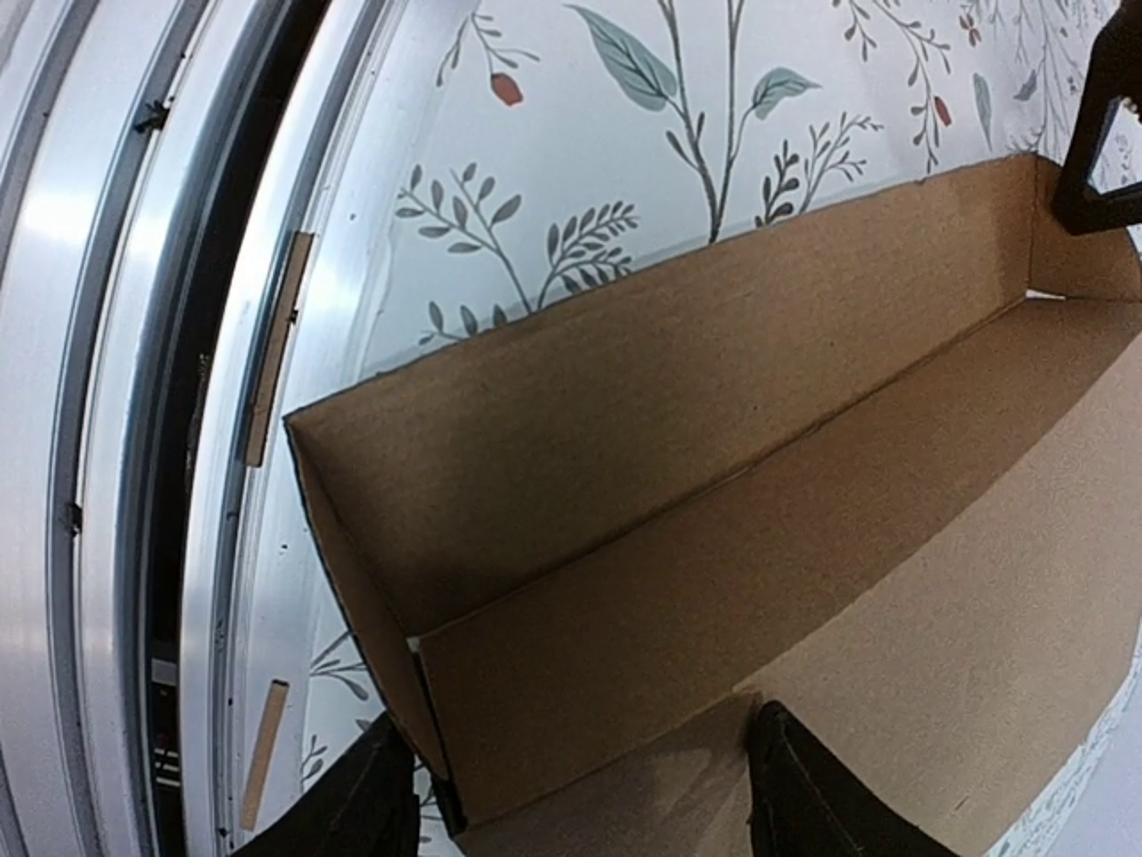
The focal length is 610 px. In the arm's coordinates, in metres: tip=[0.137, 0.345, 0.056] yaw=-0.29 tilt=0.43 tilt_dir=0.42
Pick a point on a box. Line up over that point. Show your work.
Box: pixel (810, 468)
Going straight down, the gripper lands at: (580, 739)
Error right in the picture ≈ 0.067 m
Error up in the picture ≈ 0.035 m
Picture right, in the arm's axes = (cos(yaw), sin(yaw)) = (cos(-0.29), sin(-0.29)) = (0.958, -0.286)
Picture up, in the arm's axes = (-sin(yaw), cos(yaw)) = (0.286, 0.958)
Move = error right × picture right + error up × picture up = 0.067 × (0.958, -0.286) + 0.035 × (0.286, 0.958) = (0.074, 0.014) m
Goal = tip + move = (0.137, 0.345) + (0.074, 0.014) = (0.211, 0.359) m
Distance to move = √(0.074² + 0.014²) = 0.075 m
Lined up to begin with (within 0.02 m)? 0.075 ≥ 0.02, so no
